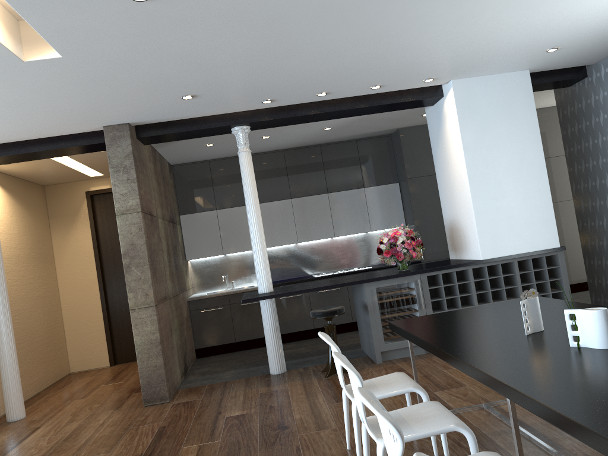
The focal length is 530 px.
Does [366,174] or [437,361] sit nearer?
[437,361]

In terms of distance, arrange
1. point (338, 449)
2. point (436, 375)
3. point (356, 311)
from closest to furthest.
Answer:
point (338, 449) → point (436, 375) → point (356, 311)

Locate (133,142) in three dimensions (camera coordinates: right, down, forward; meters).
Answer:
(-1.85, -0.93, 5.74)

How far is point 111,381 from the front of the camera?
713 centimetres

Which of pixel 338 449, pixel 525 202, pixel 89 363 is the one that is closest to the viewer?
pixel 338 449

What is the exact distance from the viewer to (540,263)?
6.11m

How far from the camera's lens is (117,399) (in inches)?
237

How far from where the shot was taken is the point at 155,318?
5.56 meters

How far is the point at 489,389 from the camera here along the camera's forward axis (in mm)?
4325

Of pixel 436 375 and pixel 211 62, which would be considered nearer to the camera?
pixel 211 62

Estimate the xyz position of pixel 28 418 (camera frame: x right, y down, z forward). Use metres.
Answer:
(-3.03, 2.10, 5.78)

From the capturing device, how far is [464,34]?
4.58 m

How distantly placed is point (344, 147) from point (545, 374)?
671cm

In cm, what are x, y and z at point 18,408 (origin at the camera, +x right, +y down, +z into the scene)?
(-315, 199, 581)

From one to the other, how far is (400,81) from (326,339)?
11.4 ft

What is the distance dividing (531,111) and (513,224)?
4.33ft

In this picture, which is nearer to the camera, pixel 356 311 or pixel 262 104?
pixel 262 104

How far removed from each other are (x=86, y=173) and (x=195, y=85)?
13.4ft

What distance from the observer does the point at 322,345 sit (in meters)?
7.30

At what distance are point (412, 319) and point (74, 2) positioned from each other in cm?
305

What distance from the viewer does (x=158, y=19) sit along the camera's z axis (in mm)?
3414

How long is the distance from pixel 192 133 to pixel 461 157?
310cm

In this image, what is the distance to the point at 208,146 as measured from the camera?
293 inches
